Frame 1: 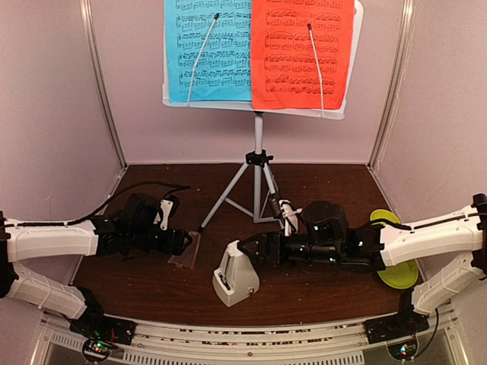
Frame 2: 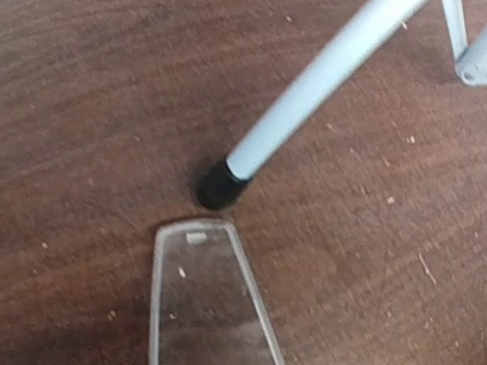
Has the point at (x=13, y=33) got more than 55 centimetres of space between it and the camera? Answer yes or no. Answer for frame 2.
No.
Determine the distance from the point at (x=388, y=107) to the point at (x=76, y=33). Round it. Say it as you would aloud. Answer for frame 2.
Twenty-one centimetres.
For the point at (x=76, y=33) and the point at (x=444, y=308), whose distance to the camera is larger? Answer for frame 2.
The point at (x=76, y=33).
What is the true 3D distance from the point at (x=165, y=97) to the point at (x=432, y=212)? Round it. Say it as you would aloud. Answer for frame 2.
Seventeen centimetres.
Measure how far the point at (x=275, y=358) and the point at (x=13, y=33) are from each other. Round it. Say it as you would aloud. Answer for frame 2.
Twenty-seven centimetres.
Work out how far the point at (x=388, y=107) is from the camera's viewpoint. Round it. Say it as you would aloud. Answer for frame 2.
Twenty-five centimetres.
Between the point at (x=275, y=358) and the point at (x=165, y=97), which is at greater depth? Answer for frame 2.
The point at (x=165, y=97).
